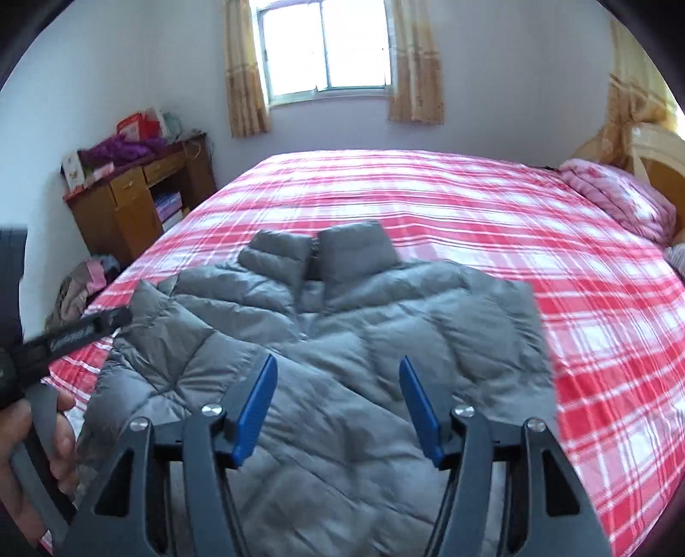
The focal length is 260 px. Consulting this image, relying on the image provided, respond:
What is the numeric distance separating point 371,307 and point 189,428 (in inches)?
8.63

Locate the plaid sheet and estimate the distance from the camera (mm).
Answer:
(534, 223), 440 mm

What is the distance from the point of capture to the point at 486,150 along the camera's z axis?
1.534 m

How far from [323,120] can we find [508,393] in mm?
2021

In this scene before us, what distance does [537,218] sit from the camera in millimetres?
460

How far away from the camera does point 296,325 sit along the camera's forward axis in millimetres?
253

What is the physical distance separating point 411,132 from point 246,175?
136.4 centimetres

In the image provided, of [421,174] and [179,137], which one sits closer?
[421,174]

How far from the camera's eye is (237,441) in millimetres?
64

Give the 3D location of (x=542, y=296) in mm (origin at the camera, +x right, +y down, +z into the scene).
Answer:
(286, 3, 277)

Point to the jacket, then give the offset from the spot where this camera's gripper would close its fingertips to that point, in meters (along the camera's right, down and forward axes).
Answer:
(342, 325), offset (0.007, -0.007, 0.115)

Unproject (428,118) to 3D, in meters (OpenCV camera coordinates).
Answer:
(0.655, -1.216, 1.439)

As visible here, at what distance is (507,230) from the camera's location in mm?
416

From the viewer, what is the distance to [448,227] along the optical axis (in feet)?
1.404

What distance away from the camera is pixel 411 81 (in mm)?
1272

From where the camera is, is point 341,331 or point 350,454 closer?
point 350,454

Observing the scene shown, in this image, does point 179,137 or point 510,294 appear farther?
point 179,137

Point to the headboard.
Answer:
(659, 158)

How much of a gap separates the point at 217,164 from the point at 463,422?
7.868 ft

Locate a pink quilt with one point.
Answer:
[620,201]

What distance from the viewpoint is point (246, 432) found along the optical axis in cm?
7.1
